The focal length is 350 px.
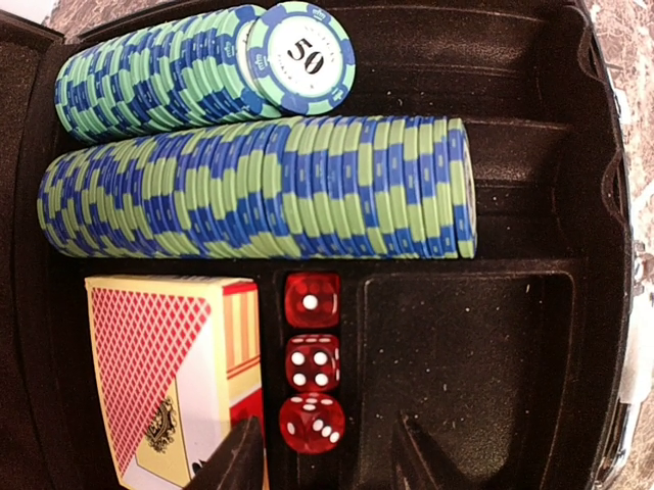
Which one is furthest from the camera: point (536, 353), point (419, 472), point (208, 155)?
point (536, 353)

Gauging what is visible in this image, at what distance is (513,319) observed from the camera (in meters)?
0.109

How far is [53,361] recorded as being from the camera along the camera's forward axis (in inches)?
3.82

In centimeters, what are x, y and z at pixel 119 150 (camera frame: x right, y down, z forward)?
(-5.9, -2.8, 9.0)

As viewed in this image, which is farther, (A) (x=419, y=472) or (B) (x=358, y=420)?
(B) (x=358, y=420)

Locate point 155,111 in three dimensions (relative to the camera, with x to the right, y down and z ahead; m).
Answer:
(-0.051, -0.043, 0.098)

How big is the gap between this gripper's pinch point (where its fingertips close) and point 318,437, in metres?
0.010

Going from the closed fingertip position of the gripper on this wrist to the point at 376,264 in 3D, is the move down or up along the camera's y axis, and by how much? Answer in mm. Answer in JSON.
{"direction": "up", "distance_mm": 49}

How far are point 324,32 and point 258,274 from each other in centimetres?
8.2

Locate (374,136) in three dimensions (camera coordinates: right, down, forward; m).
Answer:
(0.013, -0.026, 0.081)

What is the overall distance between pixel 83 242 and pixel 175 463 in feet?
0.259

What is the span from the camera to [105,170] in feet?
0.288

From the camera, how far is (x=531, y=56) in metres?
0.102

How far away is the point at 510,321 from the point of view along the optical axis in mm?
109

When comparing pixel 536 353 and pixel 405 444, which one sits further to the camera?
pixel 536 353

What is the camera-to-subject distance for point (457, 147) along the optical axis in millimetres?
77

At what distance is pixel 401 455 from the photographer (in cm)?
7.2

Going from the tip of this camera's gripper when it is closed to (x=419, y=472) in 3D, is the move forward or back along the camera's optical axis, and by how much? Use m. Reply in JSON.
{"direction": "back", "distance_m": 0.032}

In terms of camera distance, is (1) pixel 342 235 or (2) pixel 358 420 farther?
(2) pixel 358 420

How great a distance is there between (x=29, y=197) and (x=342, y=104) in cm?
12.2

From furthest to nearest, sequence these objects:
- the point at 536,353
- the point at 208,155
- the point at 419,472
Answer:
the point at 536,353
the point at 208,155
the point at 419,472

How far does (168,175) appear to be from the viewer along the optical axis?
0.085 meters

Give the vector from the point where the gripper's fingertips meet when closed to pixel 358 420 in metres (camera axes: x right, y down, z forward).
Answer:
(0.011, 0.004, 0.015)

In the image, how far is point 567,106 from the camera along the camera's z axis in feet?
0.299

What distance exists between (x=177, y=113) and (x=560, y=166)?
12.8cm

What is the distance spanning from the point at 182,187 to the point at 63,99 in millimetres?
66

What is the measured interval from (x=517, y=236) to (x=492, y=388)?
55 millimetres
